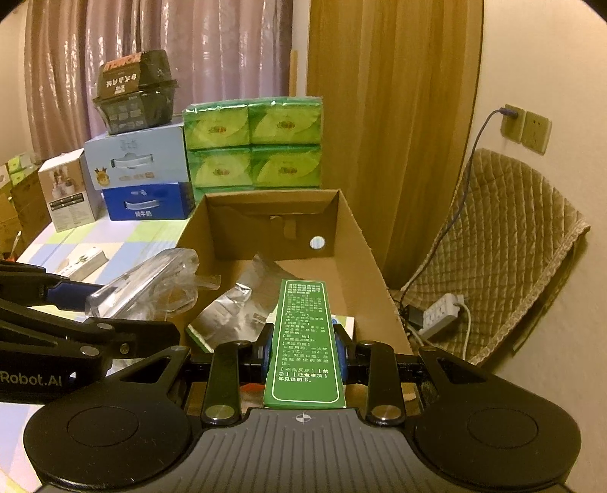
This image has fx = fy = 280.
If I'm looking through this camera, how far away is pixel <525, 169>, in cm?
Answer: 46.9
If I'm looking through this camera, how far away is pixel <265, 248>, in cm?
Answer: 48.1
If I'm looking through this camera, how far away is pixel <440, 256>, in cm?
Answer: 80.5
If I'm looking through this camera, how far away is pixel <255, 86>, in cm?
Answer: 126.8
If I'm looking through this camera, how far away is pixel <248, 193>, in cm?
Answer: 41.8
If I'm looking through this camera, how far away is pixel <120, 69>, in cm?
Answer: 39.4
